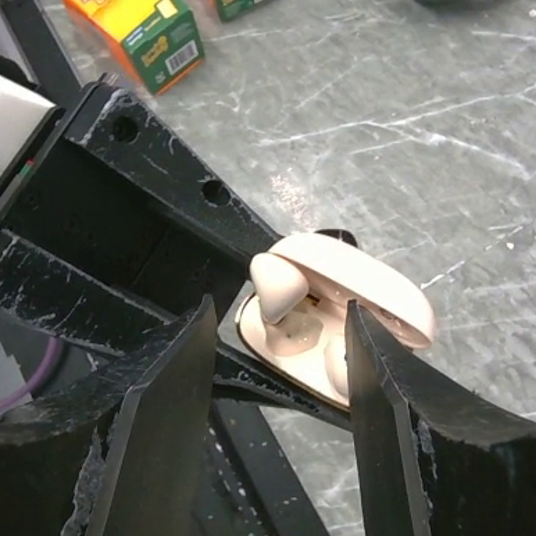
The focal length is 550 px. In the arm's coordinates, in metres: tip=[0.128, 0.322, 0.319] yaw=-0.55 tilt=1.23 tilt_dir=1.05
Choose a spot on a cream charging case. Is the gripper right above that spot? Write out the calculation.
Cream charging case: at (340, 274)
Going straight down, the gripper lands at: (280, 321)
Gap right in the picture: about 0.017 m
Gap up in the picture: about 0.011 m
Picture right, in the arm's axes = (cos(yaw), sin(yaw)) = (cos(-0.55), sin(-0.55)) = (0.853, -0.523)
Picture up, in the arm's axes = (-sin(yaw), cos(yaw)) = (0.523, 0.853)
Move = gap right * picture right + gap up * picture up = 0.017 * (0.853, -0.523) + 0.011 * (0.523, 0.853) = (0.020, 0.000) m
New position = tip + move = (0.128, 0.322) + (0.020, 0.000) = (0.148, 0.322) m
Length of the move = sqrt(0.020^2 + 0.000^2) = 0.02000 m
Lined up (within 0.02 m)? 0.02000 >= 0.02, so no
